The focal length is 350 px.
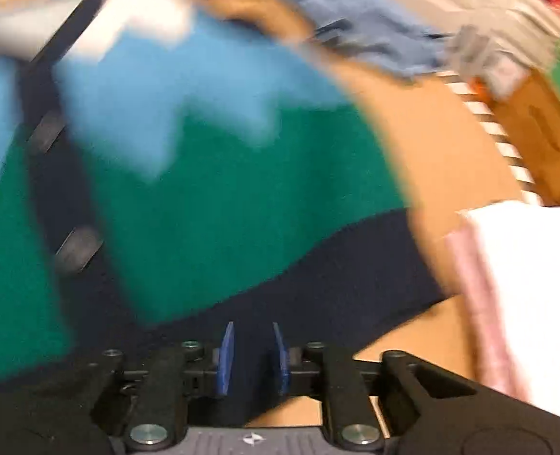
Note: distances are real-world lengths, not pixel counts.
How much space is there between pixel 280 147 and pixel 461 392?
0.648 feet

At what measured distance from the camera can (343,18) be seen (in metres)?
0.390

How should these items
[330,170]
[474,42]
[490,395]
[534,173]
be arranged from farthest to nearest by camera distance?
1. [474,42]
2. [534,173]
3. [330,170]
4. [490,395]

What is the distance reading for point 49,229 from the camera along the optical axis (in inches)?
6.32

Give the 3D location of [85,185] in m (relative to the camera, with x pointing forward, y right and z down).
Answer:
(0.180, -0.108, -0.025)

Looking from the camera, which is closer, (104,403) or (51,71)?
(104,403)

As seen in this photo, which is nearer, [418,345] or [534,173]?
[418,345]

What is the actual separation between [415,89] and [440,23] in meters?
0.932

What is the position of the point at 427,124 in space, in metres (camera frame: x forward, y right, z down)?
(0.354, 0.159, -0.112)

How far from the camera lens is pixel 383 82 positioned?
0.371 m

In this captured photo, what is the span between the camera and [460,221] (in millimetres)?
288

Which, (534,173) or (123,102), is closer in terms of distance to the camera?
(123,102)

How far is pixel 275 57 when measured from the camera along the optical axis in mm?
305

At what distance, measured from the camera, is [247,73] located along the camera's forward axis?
0.908 ft

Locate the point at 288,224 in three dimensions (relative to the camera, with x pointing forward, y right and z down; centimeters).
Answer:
(20.8, 0.5, -0.2)

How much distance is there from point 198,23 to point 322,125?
0.171m

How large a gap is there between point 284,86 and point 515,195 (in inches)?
11.31

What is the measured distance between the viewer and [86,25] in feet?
0.869

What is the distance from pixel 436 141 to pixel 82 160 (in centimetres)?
32.1

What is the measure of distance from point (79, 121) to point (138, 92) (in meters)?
0.049

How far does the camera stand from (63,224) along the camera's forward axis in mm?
164

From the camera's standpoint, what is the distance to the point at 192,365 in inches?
3.50

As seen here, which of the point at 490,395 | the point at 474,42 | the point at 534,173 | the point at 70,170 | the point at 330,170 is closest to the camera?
the point at 490,395
